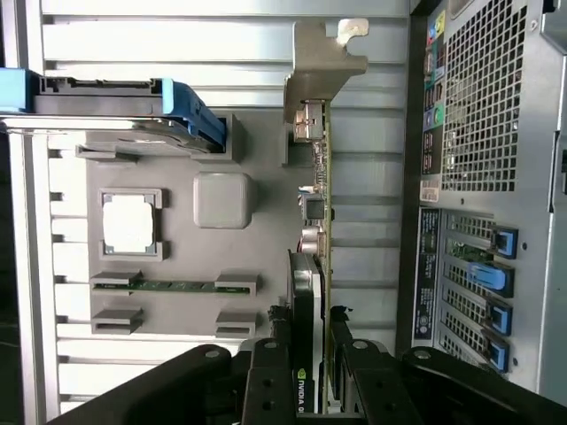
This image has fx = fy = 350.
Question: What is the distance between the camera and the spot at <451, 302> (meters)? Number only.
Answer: 0.284

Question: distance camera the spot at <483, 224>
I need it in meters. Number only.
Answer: 0.208

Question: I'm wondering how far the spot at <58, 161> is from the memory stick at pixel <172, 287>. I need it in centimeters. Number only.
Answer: 16.2

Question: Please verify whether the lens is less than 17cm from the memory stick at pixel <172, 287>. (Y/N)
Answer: N

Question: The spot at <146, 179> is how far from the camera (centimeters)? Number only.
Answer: 31.9

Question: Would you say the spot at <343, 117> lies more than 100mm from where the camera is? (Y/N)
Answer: Y

